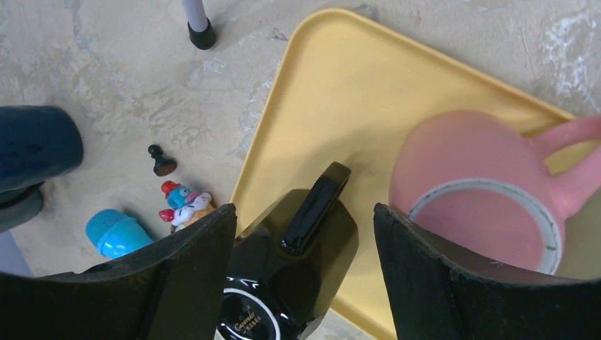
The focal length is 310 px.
**Distance between end-effector fingertips and the small ice-cream toy at (x=186, y=202)? No need to be exact.**
About 170 millimetres

**How close are the fingertips to the pink mug at (x=482, y=199), distance-wise? No need to be exact.**
About 78 millimetres

